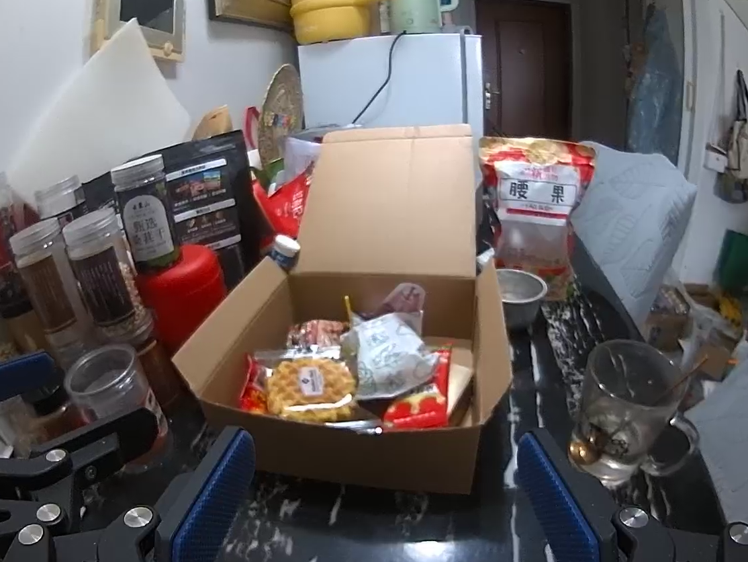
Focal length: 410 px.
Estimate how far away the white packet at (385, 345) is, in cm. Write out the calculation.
Actual size ≈ 8.1 cm
Endpoints: (375, 316), (402, 395)
Size in the image = √((402 - 375)² + (395 - 316)²) = 83 px
Distance from the camera = focal length · actual size / size in the image = 410 · 8.1 / 83 = 40.0 cm
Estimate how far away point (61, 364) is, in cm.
33.7
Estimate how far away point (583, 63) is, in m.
2.841
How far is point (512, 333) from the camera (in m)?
0.528
